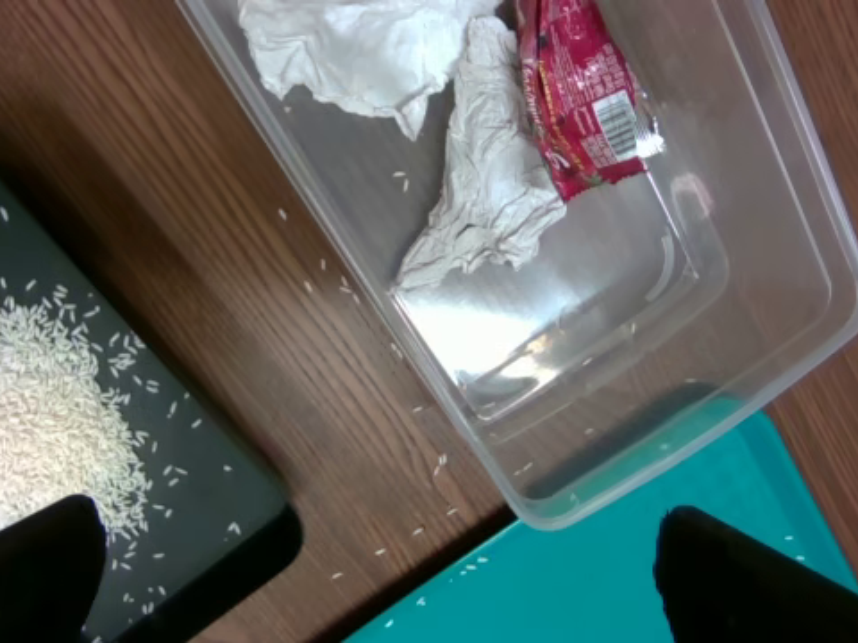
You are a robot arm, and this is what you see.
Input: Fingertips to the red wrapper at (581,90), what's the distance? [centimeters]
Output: Roughly 25.5 cm.
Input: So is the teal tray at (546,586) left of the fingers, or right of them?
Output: Right for the teal tray at (546,586).
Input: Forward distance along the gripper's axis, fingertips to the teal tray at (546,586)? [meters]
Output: Something like 0.191 m.
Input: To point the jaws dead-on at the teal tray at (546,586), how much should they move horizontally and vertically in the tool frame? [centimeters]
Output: Move 10.6 cm right and 24.7 cm down.
